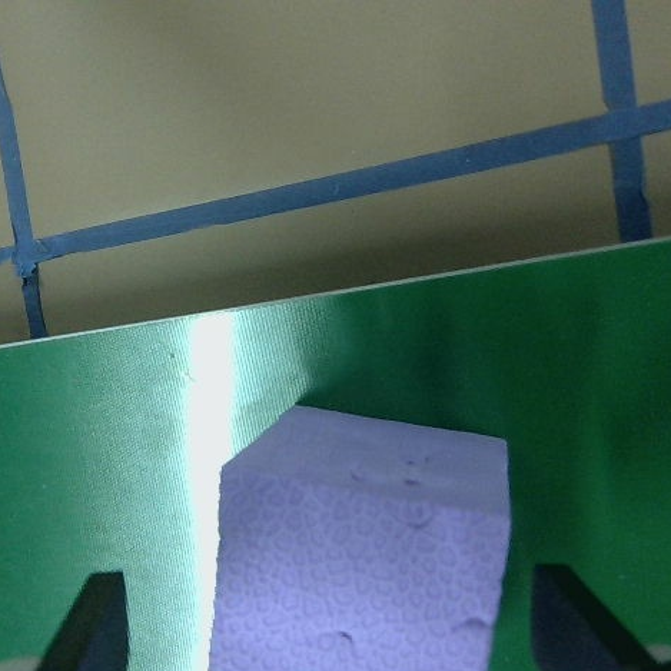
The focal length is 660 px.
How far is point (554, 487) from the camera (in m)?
0.179
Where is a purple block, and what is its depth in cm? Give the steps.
Position in the image: (365, 528)
Edge pixels: (221, 544), (504, 562)
Span in pixels = √((504 − 221)² + (562 − 544)²) = 284 px
Actual span ≈ 6.0 cm
Distance from the camera = focal length × actual span / span in pixels = 660 × 6.0 / 284 = 13.9 cm
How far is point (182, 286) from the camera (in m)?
0.278
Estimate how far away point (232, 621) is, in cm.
14.9
